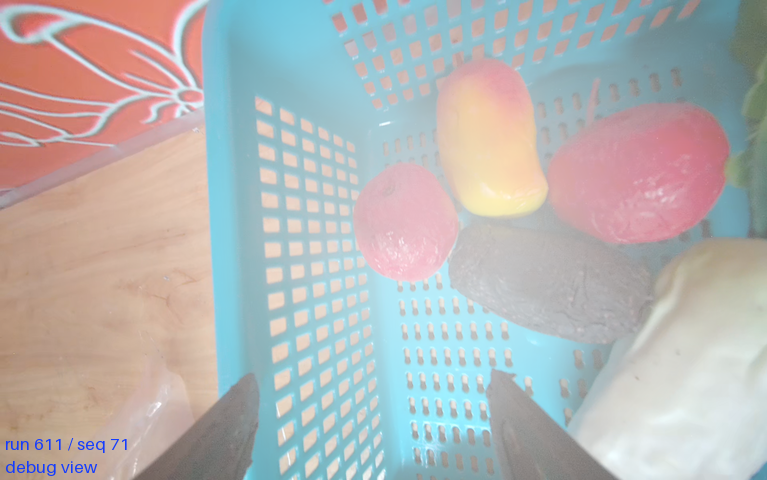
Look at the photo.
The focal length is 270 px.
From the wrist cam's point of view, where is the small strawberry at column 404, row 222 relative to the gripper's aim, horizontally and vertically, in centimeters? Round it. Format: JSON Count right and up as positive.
{"right_cm": 2, "up_cm": 3}
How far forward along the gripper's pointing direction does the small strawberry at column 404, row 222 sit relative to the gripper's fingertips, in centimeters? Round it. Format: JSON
{"value_cm": 6}
